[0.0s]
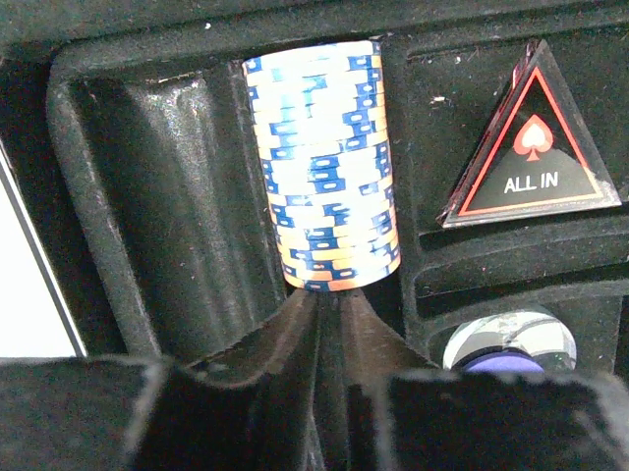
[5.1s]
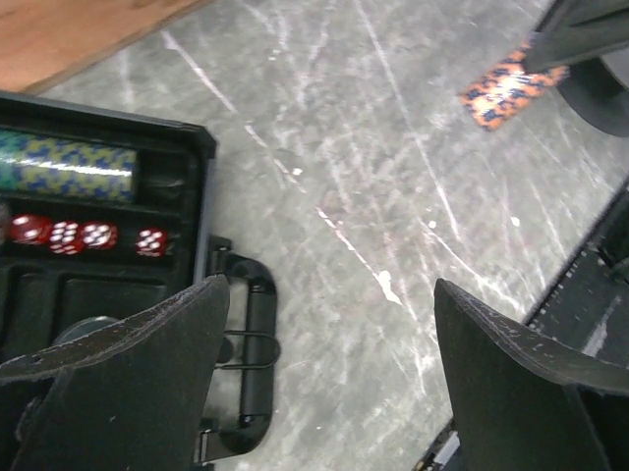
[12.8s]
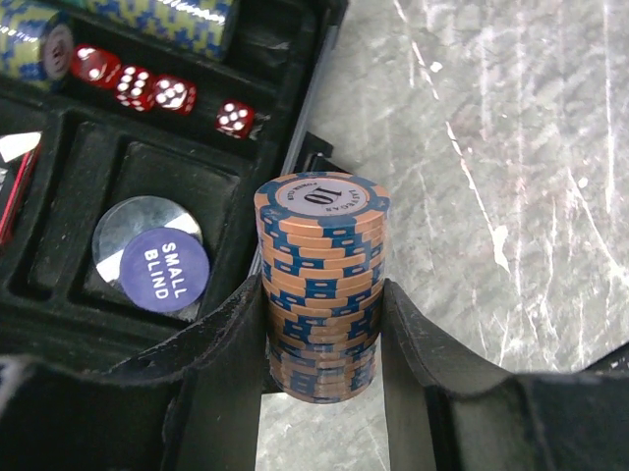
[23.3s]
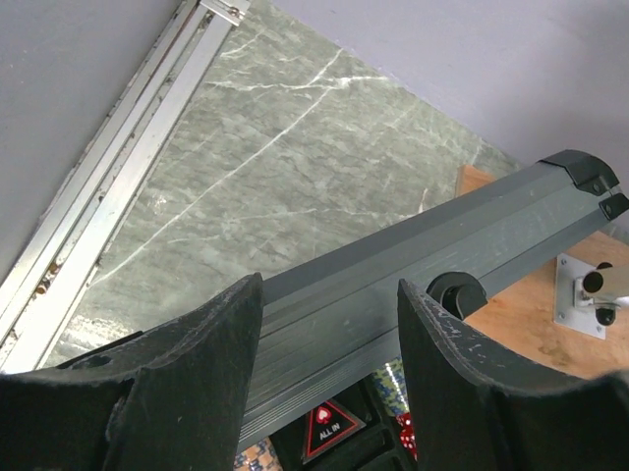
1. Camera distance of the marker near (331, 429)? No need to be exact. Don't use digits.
Forty centimetres
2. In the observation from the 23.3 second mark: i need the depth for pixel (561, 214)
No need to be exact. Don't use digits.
Twenty-one centimetres
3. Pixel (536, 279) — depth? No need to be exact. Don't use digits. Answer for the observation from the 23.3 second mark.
Fifty-four centimetres
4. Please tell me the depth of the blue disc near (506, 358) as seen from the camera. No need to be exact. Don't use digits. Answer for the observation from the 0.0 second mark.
Seventeen centimetres
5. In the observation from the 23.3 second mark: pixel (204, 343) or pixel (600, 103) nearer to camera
Pixel (204, 343)
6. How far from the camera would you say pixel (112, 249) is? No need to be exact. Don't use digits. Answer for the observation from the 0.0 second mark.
Thirteen centimetres
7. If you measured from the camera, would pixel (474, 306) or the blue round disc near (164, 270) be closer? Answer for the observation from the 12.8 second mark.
The blue round disc near (164, 270)
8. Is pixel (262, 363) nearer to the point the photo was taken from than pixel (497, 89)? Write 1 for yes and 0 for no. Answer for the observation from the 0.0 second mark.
1
